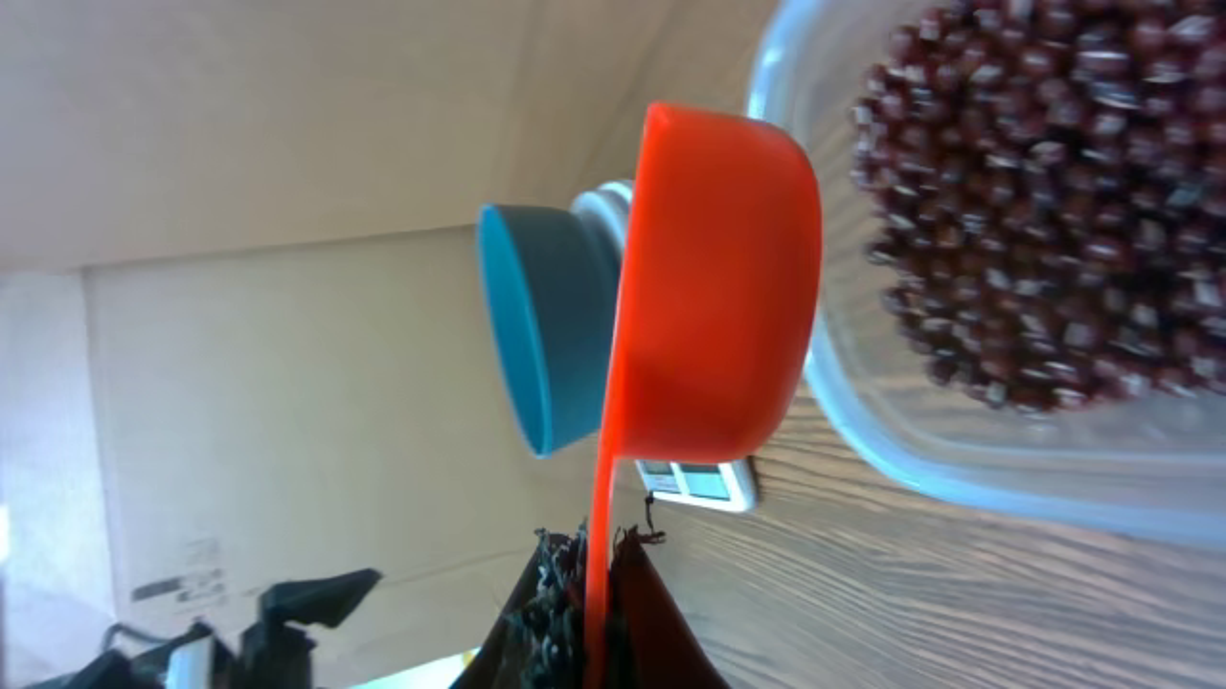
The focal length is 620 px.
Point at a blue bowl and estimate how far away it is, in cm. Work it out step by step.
Location: (550, 261)
Endpoints: (548, 209), (548, 454)
Size in pixels = 454 - 209 = 245 px
True size ≈ 14.5 cm
Distance from the camera = focal length * true size / size in pixels = 620 * 14.5 / 245 = 36.7 cm
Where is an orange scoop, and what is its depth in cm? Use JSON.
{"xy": [721, 265], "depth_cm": 9.2}
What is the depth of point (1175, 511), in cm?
8.7
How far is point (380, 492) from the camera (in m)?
1.107
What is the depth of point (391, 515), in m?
1.113
